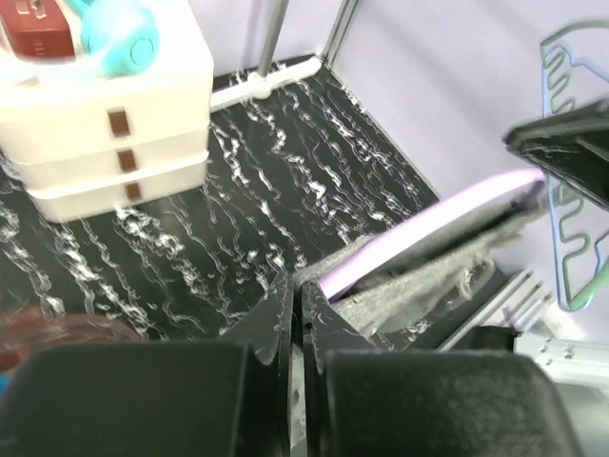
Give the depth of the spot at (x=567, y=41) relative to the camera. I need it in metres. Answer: about 0.598m
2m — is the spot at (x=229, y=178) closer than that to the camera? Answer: yes
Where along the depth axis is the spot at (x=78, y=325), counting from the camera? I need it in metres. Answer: about 0.461m
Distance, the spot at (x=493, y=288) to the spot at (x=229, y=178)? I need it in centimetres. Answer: about 60.0cm
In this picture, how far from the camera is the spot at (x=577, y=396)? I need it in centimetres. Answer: about 72.1cm
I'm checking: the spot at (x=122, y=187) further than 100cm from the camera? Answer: no
